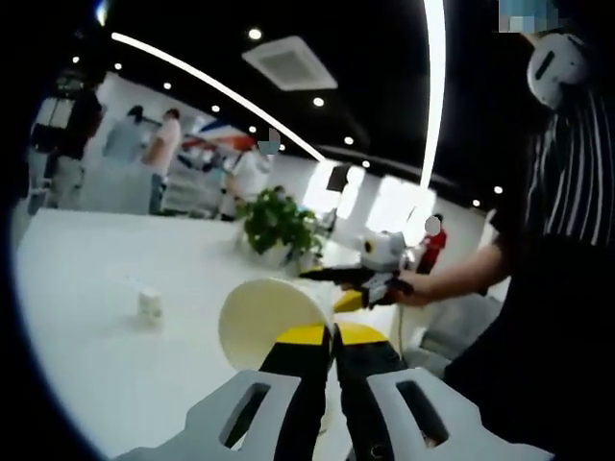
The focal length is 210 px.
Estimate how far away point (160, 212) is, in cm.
180.2
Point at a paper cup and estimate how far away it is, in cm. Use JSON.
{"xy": [263, 307], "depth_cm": 10.7}
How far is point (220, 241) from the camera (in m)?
0.912
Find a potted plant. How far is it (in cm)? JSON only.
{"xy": [281, 230], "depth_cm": 78.3}
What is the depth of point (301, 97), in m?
3.252
